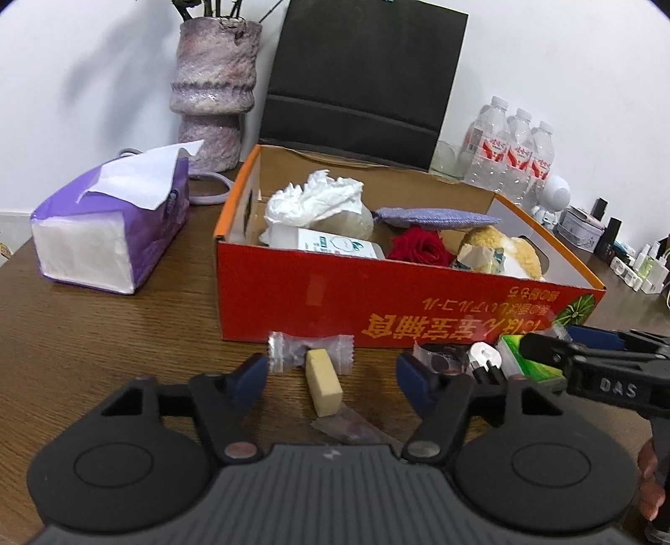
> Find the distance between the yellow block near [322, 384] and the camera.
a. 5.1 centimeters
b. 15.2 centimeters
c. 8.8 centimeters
b. 15.2 centimeters
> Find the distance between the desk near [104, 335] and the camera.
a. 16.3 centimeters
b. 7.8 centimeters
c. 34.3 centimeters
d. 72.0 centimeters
a. 16.3 centimeters
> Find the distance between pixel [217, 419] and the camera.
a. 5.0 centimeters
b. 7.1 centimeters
b. 7.1 centimeters
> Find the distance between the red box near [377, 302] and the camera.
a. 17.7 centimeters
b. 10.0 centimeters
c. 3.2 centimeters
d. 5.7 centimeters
a. 17.7 centimeters
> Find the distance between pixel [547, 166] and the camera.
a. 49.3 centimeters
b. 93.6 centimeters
a. 49.3 centimeters
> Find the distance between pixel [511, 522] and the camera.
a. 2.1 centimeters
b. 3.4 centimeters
b. 3.4 centimeters
